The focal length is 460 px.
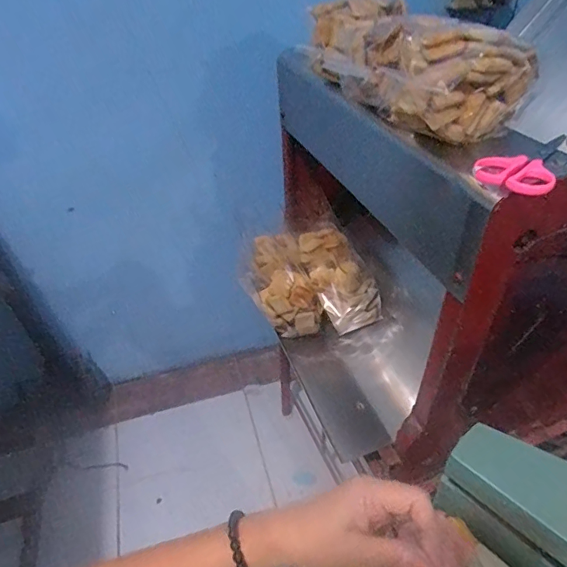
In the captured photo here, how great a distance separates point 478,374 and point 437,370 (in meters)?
0.077

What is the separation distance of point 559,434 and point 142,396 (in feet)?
3.884

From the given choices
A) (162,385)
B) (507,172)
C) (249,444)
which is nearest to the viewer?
(507,172)

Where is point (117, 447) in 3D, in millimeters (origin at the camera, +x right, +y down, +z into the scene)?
(-493, 485, 1349)

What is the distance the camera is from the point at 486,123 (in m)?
0.449

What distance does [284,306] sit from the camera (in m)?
0.808

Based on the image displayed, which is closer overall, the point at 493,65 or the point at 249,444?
the point at 493,65

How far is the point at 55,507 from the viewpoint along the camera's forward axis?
122.1cm

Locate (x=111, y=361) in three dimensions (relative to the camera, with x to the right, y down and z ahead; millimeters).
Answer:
(-538, 243, 1427)

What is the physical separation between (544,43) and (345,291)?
1.757 ft

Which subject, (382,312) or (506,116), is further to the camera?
(382,312)

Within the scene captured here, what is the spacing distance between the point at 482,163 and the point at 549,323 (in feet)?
0.924

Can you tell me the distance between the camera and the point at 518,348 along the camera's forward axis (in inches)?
23.62

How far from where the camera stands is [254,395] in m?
1.476

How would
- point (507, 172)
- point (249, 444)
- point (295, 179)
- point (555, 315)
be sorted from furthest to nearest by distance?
point (249, 444) > point (295, 179) > point (555, 315) > point (507, 172)

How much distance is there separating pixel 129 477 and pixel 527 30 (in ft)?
4.594

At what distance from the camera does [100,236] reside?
120.9cm

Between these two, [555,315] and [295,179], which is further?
[295,179]

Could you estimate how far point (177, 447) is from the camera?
4.485 ft

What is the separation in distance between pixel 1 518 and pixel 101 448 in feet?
1.104

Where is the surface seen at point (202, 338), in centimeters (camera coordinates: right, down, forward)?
(-26.7, 18.2, 149.9)

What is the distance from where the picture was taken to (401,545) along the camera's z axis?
12.41 inches

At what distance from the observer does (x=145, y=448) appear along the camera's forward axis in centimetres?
135.7
